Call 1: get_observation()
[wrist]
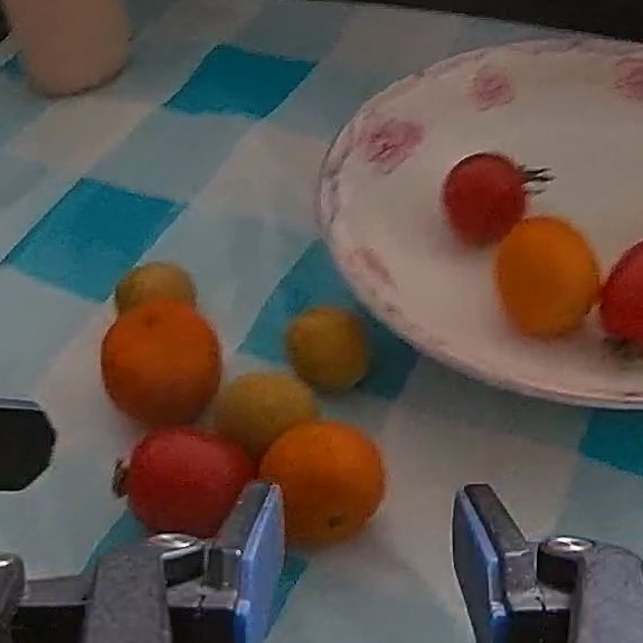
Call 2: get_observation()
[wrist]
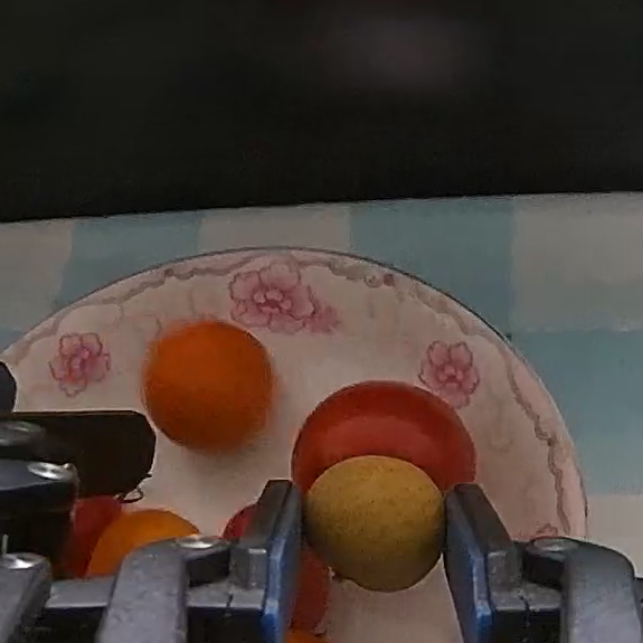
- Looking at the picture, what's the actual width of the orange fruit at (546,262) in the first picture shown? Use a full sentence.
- The orange fruit at (546,262) in the first picture shown measures 0.031 meters across.
